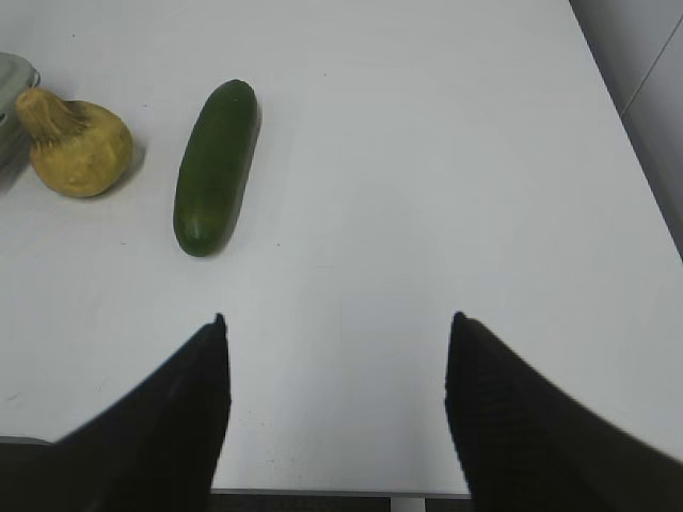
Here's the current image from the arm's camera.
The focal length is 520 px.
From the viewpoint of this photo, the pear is 38 centimeters away.
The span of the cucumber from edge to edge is 5 centimeters.
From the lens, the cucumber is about 40 centimeters away.
